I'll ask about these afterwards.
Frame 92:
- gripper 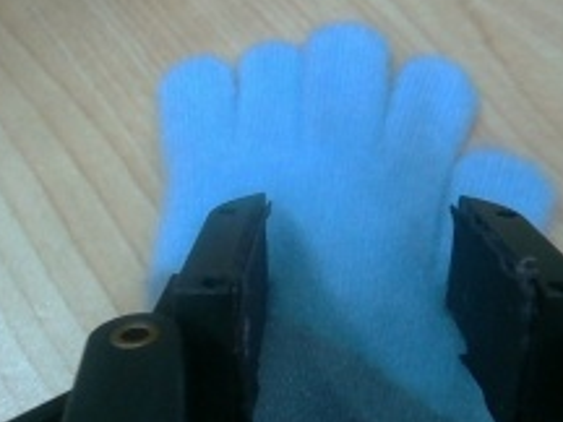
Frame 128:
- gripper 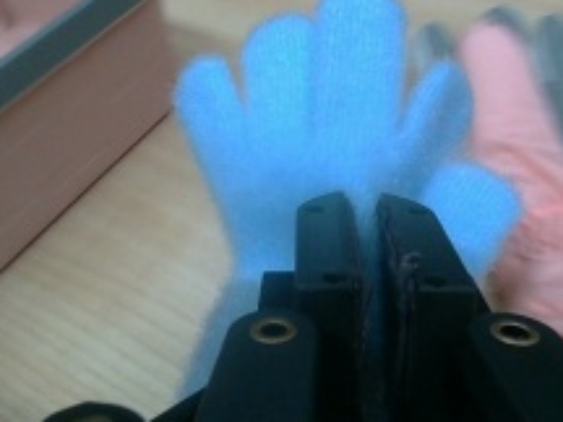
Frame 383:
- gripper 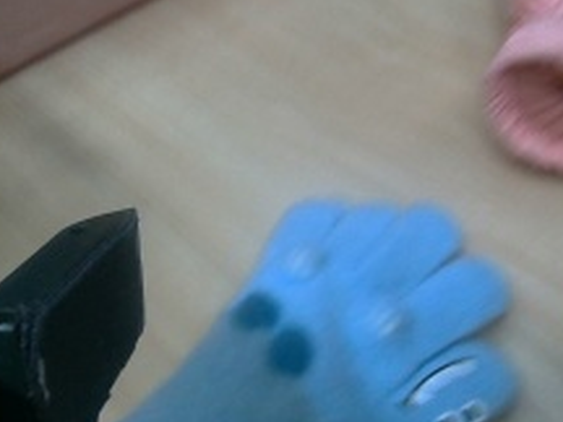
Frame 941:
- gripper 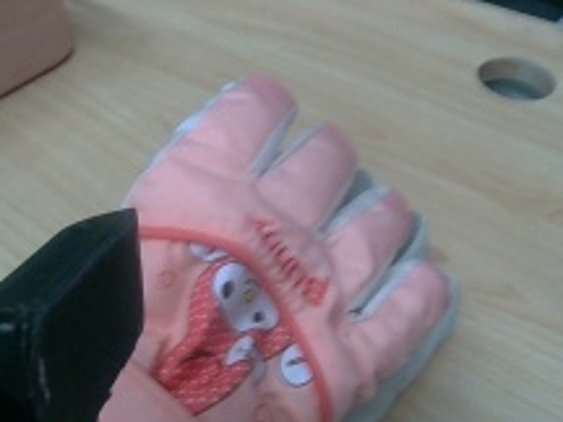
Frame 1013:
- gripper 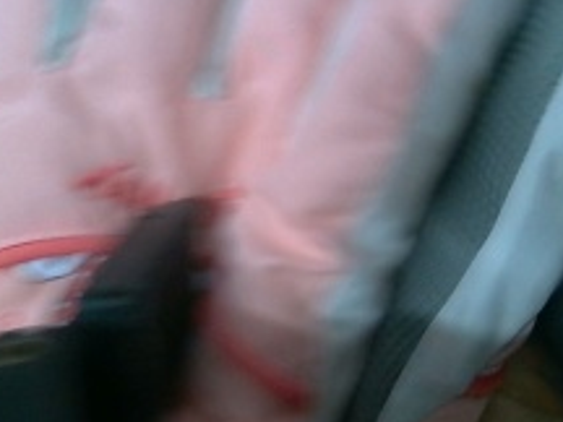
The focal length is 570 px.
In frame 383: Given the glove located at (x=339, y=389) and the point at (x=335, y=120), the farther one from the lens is the point at (x=335, y=120).
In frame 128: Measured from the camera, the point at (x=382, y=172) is 4.0 in away.
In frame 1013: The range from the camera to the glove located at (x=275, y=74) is 3.3 in.
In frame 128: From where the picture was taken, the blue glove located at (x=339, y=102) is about 4.4 in away.
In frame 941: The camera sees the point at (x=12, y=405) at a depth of 2.6 in.
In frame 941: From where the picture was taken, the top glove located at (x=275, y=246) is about 6.7 in away.
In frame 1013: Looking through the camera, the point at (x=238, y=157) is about 3.4 in away.
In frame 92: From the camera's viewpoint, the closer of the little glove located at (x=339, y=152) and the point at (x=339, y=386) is the point at (x=339, y=386).
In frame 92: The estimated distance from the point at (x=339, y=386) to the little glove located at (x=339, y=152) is 1.7 in.
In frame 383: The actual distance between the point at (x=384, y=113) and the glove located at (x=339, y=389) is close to 5.0 in.
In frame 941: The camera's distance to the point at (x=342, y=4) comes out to 17.3 in.
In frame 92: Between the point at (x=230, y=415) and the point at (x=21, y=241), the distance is 3.0 in.
